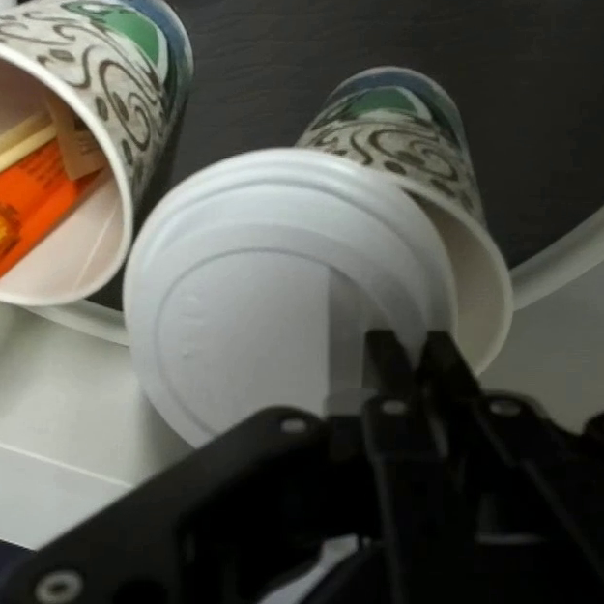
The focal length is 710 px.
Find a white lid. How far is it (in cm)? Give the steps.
Position in the image: (292, 257)
Opposite edges: (127, 323), (440, 241)
Apparent size = sqrt((440 - 127)**2 + (323 - 241)**2) = 324 px
True size ~ 8.2 cm
Distance from the camera = focal length * true size / apparent size = 710 * 8.2 / 324 = 18.0 cm
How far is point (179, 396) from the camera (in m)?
0.191
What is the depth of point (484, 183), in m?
0.301
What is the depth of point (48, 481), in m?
0.356
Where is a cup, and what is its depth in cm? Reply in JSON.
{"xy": [90, 44], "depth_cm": 21.2}
